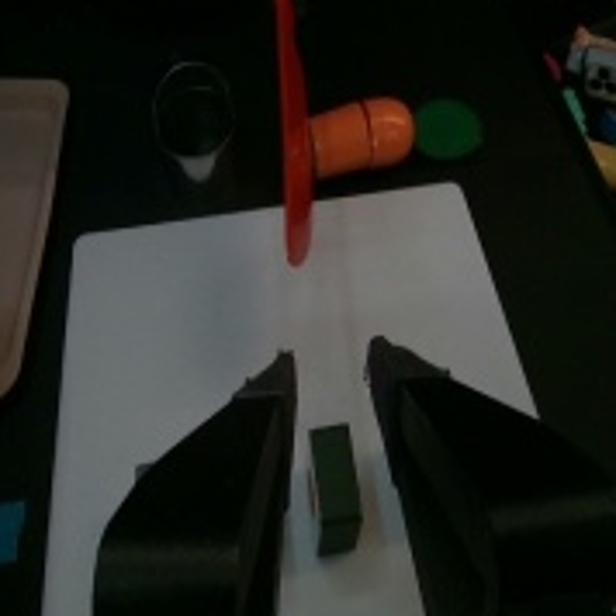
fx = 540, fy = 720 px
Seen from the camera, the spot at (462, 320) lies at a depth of 32.0 cm.
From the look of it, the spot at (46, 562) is 26.3 cm from the camera.
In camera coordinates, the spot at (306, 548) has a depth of 26.4 cm.
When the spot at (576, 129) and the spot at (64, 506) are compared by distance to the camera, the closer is the spot at (64, 506).
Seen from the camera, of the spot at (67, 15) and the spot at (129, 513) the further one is the spot at (67, 15).
